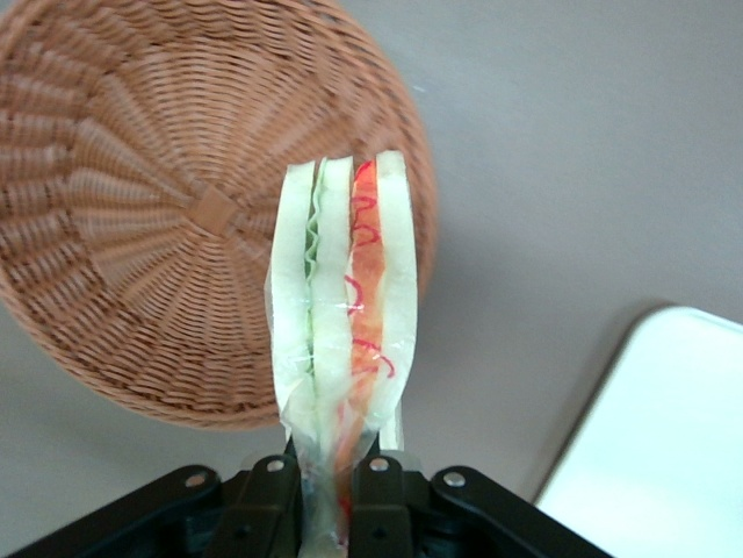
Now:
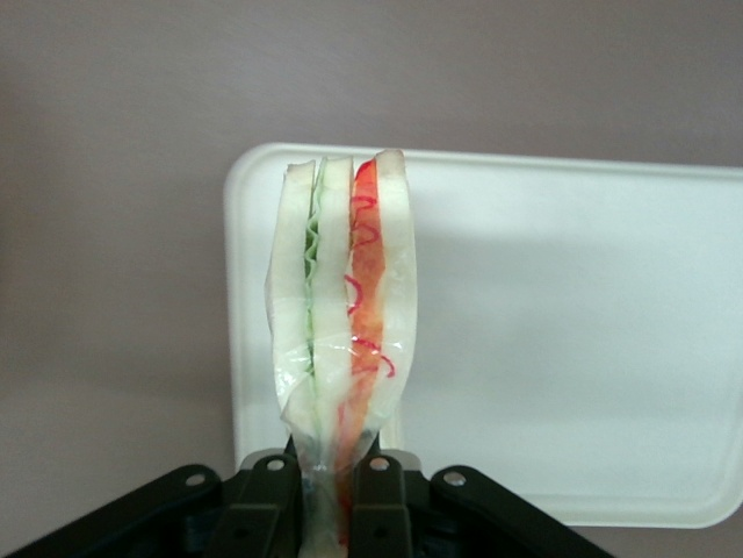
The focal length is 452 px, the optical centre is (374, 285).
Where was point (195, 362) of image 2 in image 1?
[528, 437]
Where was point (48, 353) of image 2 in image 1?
[415, 398]
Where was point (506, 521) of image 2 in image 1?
on the gripper
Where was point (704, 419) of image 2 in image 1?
out of view
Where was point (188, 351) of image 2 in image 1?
[527, 428]
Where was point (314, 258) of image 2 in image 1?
moved
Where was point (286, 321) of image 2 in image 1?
moved
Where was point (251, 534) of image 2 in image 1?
on the gripper
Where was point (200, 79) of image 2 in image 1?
[650, 237]
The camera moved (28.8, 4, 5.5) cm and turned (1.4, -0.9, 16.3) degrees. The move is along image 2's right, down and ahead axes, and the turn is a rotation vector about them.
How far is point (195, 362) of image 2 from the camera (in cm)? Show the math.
Same point in image 1: (528, 437)
Lens distortion: small
Without the rotation = (528, 437) rotated by (-1.4, 0.9, -16.3) degrees = (576, 399)
Shift in x = 576 − 195 = 381 px
Pixels from centre = 576 − 374 = 202 px
Depth = (focal length × move right − pixels from centre × move ahead) ÷ shift = (452 × 28.8 − 202 × 5.5) ÷ 381 = (13017.6 − 1111) ÷ 381 = 11906.6 ÷ 381 = 31.3 cm
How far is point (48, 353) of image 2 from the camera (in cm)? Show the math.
Same point in image 1: (415, 398)
Lens distortion: small
Without the rotation = (415, 398) rotated by (-1.4, 0.9, -16.3) degrees = (454, 393)
Shift in x = 454 − 48 = 406 px
Pixels from centre = 454 − 374 = 80 px
Depth = (focal length × move right − pixels from centre × move ahead) ÷ shift = (452 × 28.8 − 80 × 5.5) ÷ 406 = (13017.6 − 440) ÷ 406 = 12577.6 ÷ 406 = 31.0 cm
